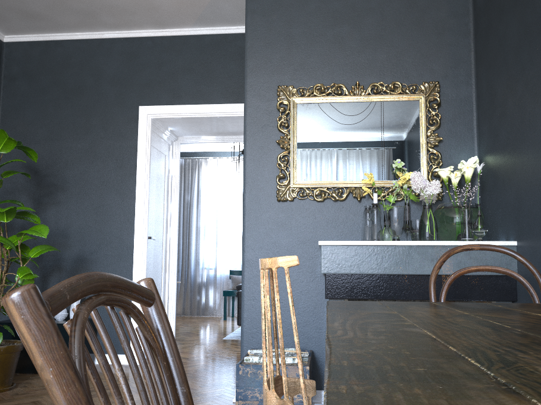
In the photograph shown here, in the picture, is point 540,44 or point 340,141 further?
point 340,141

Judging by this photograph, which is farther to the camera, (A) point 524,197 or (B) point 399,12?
(B) point 399,12

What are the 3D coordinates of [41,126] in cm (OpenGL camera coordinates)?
(-211, 70, -490)

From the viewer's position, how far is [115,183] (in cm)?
475

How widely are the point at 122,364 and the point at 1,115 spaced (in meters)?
2.57

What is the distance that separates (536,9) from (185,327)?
611cm

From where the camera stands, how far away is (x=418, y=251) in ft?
8.86

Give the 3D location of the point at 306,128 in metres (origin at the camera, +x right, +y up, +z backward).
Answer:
(0.24, 0.48, -3.44)

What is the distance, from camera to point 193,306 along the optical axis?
9111mm

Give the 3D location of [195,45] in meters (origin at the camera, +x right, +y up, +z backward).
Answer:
(-0.68, 1.43, -4.84)

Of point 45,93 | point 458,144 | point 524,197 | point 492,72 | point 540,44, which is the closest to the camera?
point 540,44

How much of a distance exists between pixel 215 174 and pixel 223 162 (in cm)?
27

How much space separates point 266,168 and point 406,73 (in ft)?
3.60

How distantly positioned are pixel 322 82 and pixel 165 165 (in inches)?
97.8

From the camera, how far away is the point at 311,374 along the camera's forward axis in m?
3.07

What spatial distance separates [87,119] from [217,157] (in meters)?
4.59

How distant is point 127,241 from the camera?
184 inches

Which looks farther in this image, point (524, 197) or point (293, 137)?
point (293, 137)

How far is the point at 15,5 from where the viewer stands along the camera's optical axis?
14.6ft

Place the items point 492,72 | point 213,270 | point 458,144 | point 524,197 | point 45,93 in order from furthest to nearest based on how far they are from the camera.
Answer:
1. point 213,270
2. point 45,93
3. point 458,144
4. point 492,72
5. point 524,197

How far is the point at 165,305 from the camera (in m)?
5.42

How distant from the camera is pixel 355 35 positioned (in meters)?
3.51

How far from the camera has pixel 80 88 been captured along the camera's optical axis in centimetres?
491
